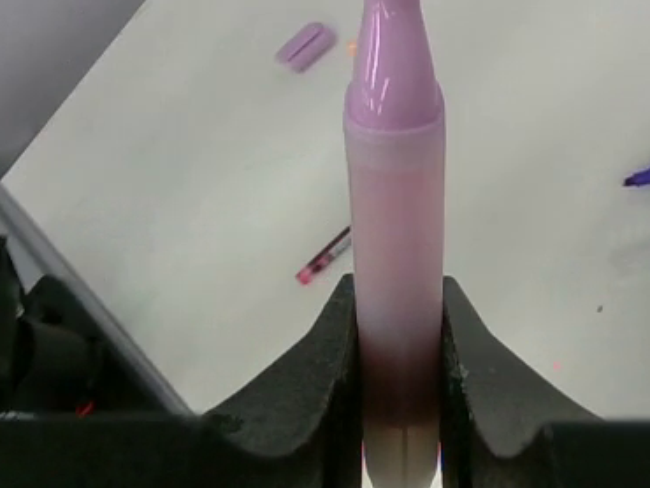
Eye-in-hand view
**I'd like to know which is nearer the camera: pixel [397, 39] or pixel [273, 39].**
Pixel [397, 39]

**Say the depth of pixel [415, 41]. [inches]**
3.3 inches

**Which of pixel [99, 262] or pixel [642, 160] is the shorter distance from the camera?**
Pixel [642, 160]

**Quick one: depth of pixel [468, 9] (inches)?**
18.9 inches

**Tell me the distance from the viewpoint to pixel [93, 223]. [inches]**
23.9 inches

